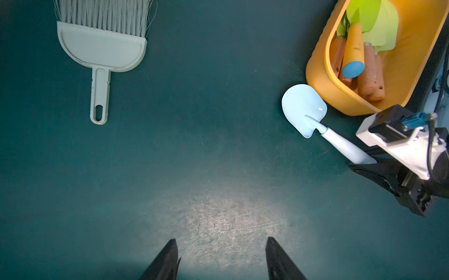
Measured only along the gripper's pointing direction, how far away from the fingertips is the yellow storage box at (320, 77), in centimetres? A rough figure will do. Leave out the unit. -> 21
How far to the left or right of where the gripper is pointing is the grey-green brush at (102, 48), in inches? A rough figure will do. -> 7 to the left
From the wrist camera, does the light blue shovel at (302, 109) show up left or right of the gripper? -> right
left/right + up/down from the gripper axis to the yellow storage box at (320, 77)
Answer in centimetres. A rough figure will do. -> 16 to the right, 7 up
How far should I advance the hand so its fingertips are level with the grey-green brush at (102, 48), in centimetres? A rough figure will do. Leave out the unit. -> 21
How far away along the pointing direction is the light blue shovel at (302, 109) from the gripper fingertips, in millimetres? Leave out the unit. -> 216
